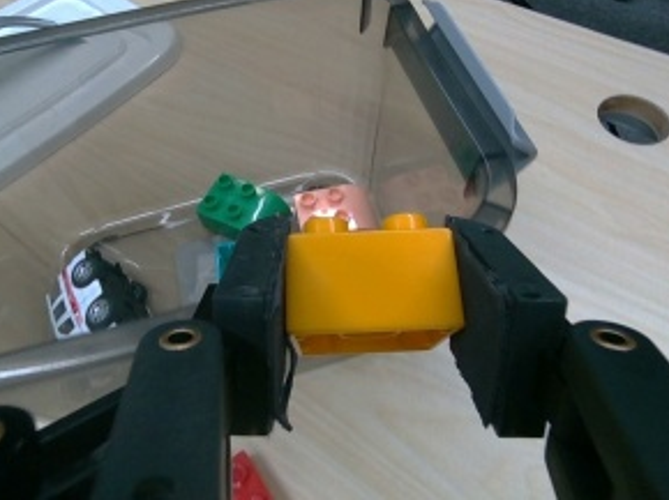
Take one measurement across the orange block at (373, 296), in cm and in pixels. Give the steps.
True span ≈ 2.3 cm
Endpoints: (370, 232), (376, 351)
Apparent span = √((376 - 370)² + (351 - 232)²) = 119 px
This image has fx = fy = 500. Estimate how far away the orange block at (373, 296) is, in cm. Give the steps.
Distance from the camera = focal length × true span / apparent span = 500 × 2.3 / 119 = 9.7 cm
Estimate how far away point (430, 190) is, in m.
0.231
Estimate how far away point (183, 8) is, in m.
0.236
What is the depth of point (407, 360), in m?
0.268
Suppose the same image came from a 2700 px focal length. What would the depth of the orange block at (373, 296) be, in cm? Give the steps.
Distance from the camera = focal length × true span / apparent span = 2700 × 2.3 / 119 = 52.2 cm
